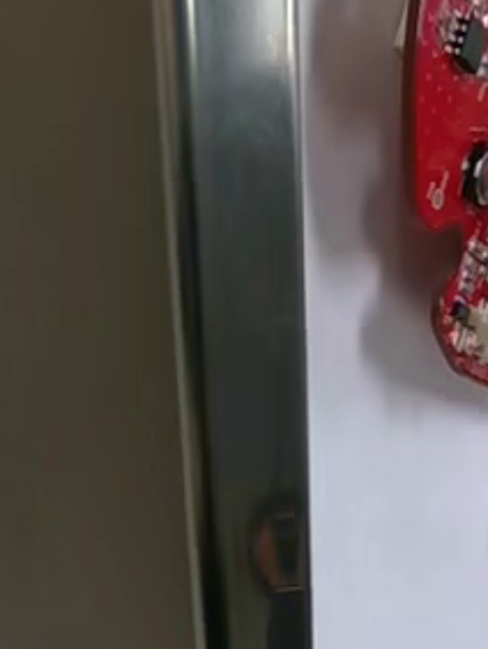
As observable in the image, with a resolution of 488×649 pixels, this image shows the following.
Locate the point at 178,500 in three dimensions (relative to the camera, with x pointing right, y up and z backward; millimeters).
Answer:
(-10, -26, -130)

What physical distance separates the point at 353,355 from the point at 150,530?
0.04m

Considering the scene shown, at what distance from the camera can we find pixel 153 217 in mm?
123

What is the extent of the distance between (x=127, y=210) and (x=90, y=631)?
0.06m

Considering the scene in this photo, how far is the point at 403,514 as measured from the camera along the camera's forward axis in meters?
0.16

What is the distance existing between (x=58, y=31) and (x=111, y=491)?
0.189 feet

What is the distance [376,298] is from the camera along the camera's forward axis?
148 millimetres

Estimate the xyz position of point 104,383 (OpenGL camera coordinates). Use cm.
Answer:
(-1.8, -0.8, -12.2)

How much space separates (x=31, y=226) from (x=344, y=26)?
56mm

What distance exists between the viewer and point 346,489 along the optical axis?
14.9 cm

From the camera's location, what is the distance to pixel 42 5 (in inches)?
4.43

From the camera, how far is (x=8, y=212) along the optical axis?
4.41 inches

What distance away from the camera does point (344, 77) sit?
0.14 m

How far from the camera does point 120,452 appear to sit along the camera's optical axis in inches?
4.88

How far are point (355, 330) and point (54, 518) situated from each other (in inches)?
2.21

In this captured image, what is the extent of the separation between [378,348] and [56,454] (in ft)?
0.19

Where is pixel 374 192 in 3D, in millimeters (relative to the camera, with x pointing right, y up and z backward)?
(20, 20, -145)

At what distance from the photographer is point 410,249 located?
15.2 cm
